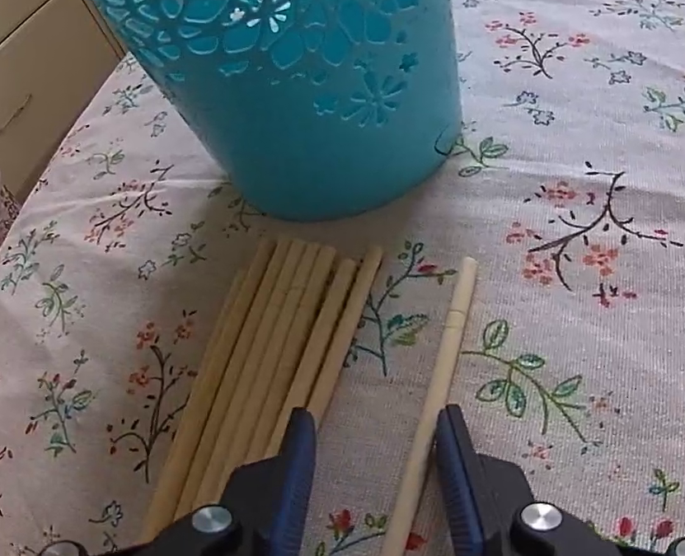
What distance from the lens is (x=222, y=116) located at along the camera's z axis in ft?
0.474

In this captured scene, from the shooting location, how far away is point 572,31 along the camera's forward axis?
8.29 inches

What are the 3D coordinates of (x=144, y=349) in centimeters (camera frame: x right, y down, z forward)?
(-7.3, 2.5, 17.5)

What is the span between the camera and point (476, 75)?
0.209m

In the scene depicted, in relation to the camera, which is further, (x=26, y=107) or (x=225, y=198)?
(x=26, y=107)

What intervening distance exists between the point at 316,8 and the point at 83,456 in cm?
16.0

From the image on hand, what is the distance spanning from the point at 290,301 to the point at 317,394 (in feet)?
0.116

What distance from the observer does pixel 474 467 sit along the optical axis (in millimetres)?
91

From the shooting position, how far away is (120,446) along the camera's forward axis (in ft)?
0.502

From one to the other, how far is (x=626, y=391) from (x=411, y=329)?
2.50 inches

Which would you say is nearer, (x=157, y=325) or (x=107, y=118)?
(x=157, y=325)

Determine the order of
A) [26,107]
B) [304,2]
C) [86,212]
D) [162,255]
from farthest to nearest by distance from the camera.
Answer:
1. [26,107]
2. [86,212]
3. [162,255]
4. [304,2]

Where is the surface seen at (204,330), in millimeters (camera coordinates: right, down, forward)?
(-48, 18, 172)

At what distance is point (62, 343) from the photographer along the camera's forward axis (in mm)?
192

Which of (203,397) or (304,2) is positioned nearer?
(304,2)

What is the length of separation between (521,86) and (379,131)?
84mm

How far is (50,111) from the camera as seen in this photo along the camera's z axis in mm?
1160

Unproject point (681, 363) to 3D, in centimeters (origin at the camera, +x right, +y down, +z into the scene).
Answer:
(9.0, 2.2, 11.2)

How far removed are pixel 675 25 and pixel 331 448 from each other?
0.829 ft

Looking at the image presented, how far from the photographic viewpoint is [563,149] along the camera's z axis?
168 millimetres

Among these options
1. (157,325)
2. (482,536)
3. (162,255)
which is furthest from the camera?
(162,255)

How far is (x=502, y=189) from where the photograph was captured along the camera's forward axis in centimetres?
16.6

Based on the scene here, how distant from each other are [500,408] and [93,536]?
0.133 metres
